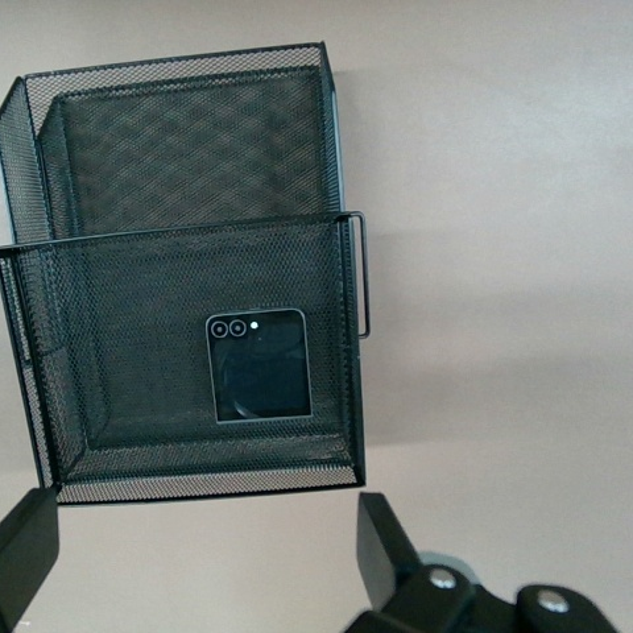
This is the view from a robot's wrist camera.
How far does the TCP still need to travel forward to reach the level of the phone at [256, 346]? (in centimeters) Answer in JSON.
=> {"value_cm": 21.1}
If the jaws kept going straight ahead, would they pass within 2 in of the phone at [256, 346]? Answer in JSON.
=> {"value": true}
